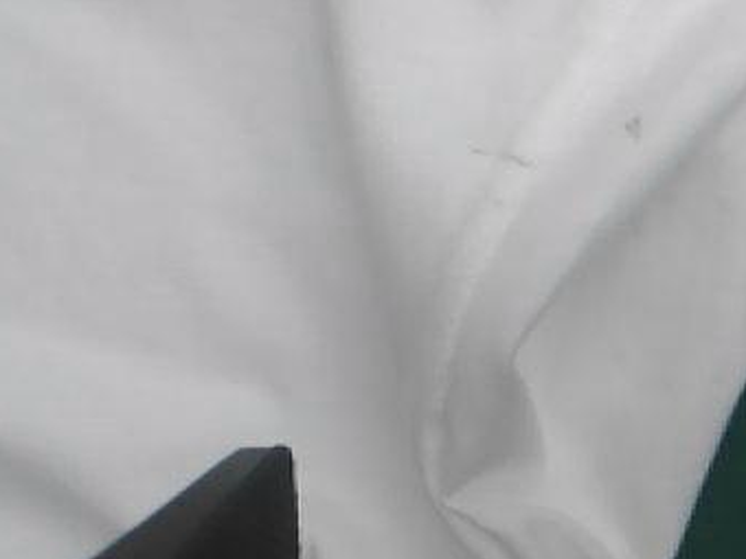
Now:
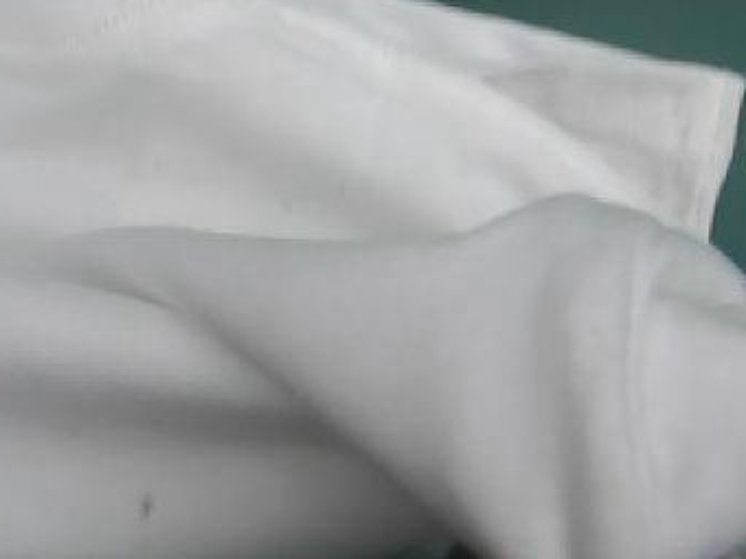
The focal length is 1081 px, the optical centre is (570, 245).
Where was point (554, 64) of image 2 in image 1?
out of view
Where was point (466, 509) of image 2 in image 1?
moved
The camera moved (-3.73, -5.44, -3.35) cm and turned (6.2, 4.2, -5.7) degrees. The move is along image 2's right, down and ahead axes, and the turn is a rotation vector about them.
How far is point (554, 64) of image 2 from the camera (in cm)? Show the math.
In image 1: out of view, so can't triangulate
Depth ~ 25.6 cm
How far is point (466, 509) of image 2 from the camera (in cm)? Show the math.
In image 1: it moved, so can't triangulate
Depth ~ 10.6 cm
